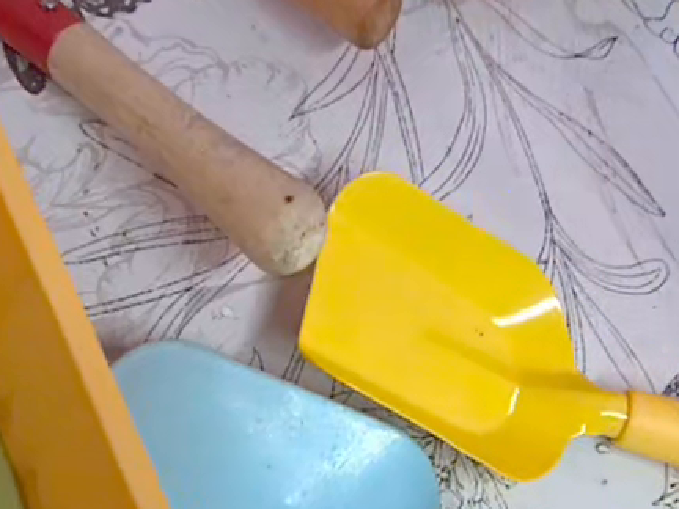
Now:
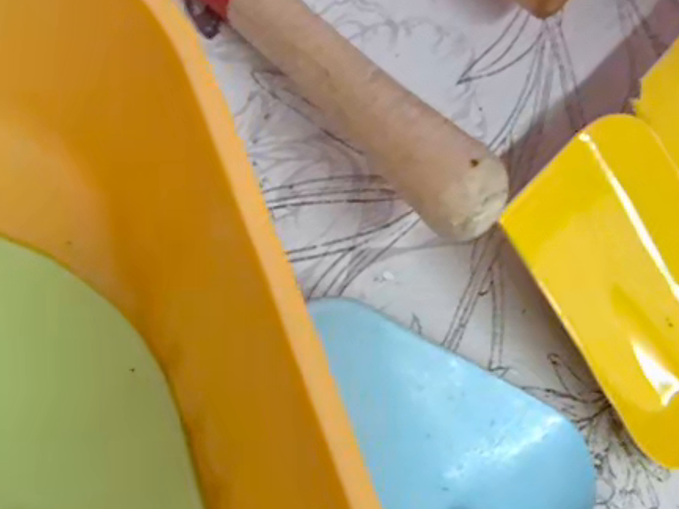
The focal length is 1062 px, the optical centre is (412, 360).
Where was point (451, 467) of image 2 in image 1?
[294, 494]
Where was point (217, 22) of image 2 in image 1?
[42, 78]
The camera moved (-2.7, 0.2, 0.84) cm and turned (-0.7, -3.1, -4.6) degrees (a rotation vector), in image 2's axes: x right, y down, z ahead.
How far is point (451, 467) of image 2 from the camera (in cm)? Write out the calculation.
In image 1: (294, 494)
Lens distortion: small, but non-square pixels can throw off triangulation
Depth by eye ≈ 26.0 cm
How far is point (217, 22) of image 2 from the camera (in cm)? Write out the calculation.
In image 1: (42, 78)
Lens distortion: small, but non-square pixels can throw off triangulation
Depth by eye ≈ 28.5 cm
